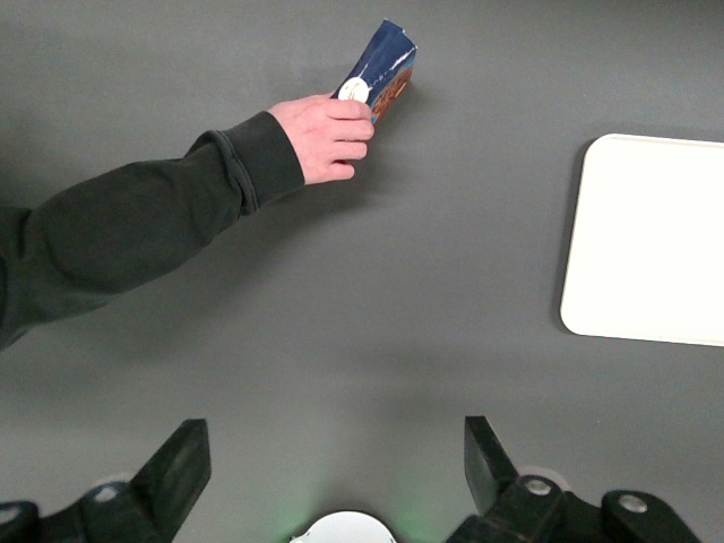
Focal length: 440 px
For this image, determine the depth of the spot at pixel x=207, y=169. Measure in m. About 0.334 metres.
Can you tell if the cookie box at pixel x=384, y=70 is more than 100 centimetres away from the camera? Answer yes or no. no
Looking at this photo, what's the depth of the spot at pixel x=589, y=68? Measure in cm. Roughly 46.6 centimetres from the viewpoint.
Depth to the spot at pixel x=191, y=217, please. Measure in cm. Estimated at 32.5 centimetres.
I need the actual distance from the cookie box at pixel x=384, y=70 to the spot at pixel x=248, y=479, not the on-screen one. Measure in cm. I get 58.6 centimetres.
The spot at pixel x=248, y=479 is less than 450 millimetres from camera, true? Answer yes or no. no
